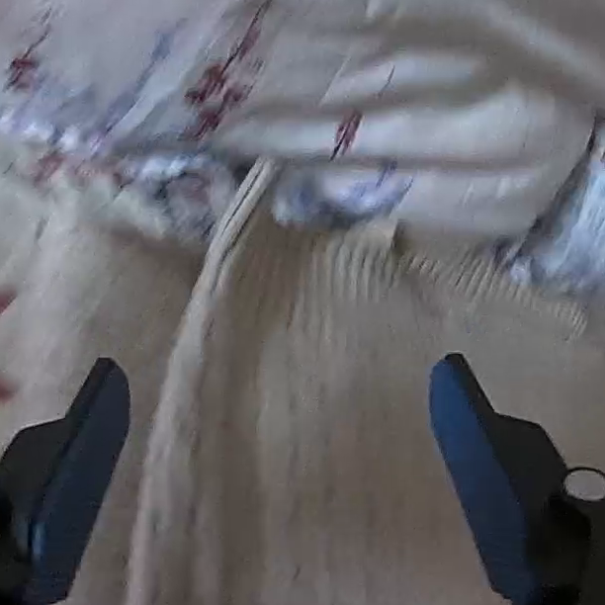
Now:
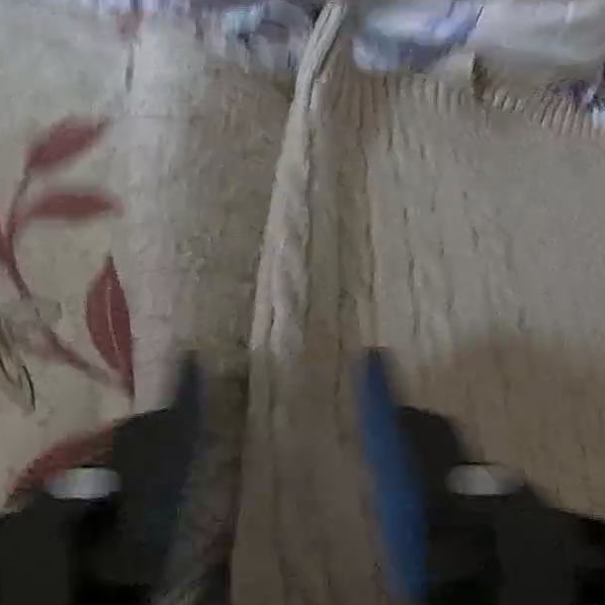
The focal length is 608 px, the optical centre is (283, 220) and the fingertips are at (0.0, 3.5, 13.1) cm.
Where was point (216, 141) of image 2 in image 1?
[117, 332]
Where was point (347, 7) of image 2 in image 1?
[273, 171]
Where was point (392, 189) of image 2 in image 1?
[285, 373]
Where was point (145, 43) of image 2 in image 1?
[58, 201]
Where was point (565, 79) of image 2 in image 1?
[490, 240]
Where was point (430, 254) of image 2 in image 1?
[315, 445]
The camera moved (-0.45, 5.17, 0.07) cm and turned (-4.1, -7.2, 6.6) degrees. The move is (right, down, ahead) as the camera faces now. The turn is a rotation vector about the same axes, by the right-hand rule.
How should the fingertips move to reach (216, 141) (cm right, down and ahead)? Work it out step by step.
In image 1: (117, 332)
Lens distortion: small
Corrected for the turn = (117, 332) rotated by (4.1, 7.2, -6.6) degrees = (209, 299)
Disparity in y = 299 - 141 = 158 px
Pixels from centre = 299 - 220 = 79 px
Depth = (focal length × move down - pixels from centre × move ahead) / disparity = (608 × 5.17 - 79 × 0.07) / 158 = (3143.36 - 5.53) / 158 = 3137.83 / 158 = 19.9 cm
Right of the camera = (x - centre x) × depth / focal length = (216 - 283) × 19.9 / 608 = -2.2 cm
Down from the camera = (y - centre y) × depth / focal length = (141 - 220) × 19.9 / 608 = -2.6 cm
From the fingertips = (right, down, depth) - fingertips = (-2.2, -2.6, 19.9) - (0.0, 3.5, 13.1) = (-2.2, -6.1, 6.8) cm
Would the fingertips close on that exact spot? no
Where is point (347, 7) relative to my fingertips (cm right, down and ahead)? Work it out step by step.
In image 1: (273, 171)
Lens distortion: too large to triangulate
Depth ≈ 25.6 cm
Right of the camera ≈ 2.8 cm
Down from the camera ≈ -9.4 cm
From the fingertips = (right, down, depth) - fingertips = (2.8, -9.4, 25.6) - (0.0, 3.5, 13.1) = (2.8, -12.9, 12.5) cm
Would the fingertips close on that exact spot? no
